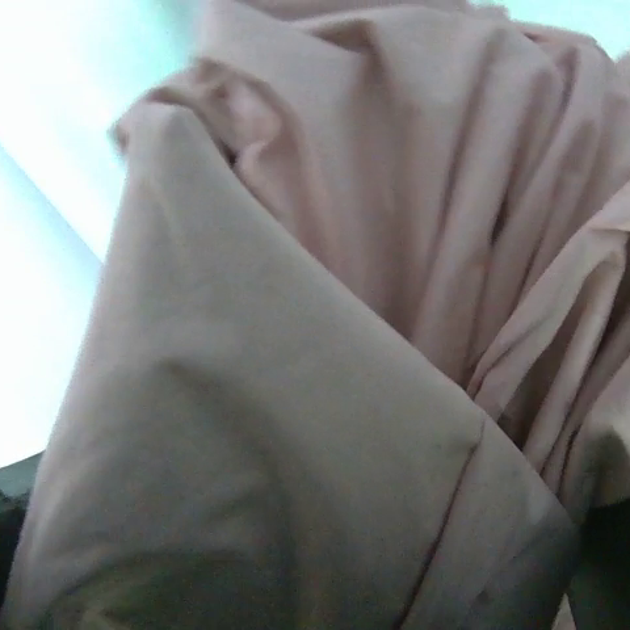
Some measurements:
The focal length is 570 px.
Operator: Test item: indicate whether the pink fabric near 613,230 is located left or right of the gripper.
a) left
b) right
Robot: b
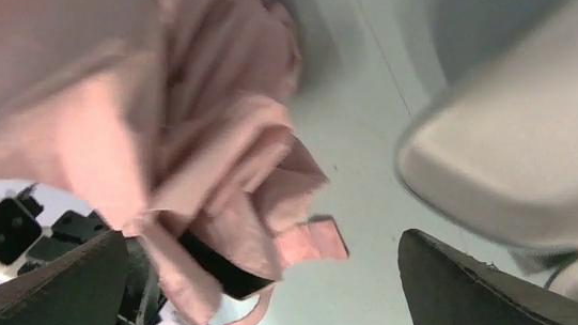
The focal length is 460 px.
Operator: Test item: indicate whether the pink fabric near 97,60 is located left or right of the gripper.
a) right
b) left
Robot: b
